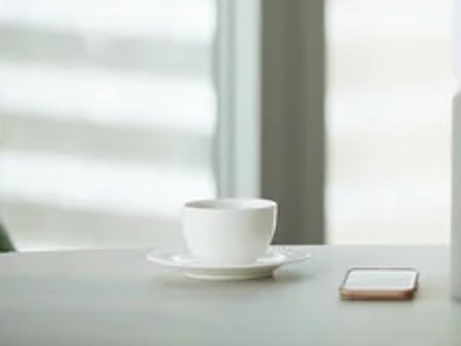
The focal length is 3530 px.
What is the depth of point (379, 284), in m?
3.394
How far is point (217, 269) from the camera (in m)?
3.457
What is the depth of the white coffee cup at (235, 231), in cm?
346.9
